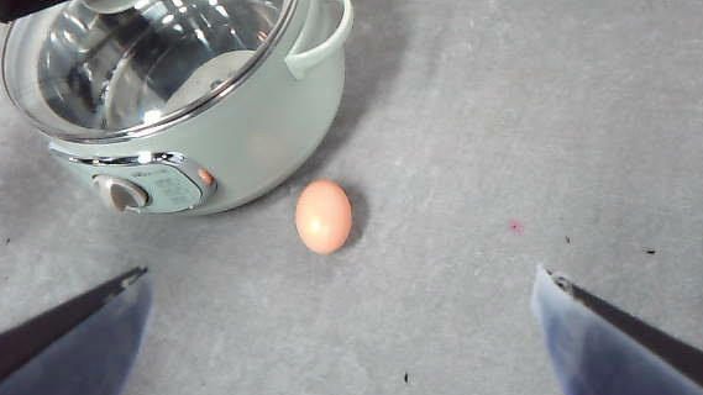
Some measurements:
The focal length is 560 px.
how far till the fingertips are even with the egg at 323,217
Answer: 25.4 centimetres
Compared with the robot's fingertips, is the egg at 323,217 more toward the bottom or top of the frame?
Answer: top
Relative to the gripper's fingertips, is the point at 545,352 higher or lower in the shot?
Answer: lower
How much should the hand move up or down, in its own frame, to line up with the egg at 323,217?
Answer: 10.5 centimetres down
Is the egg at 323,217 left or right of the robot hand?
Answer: left
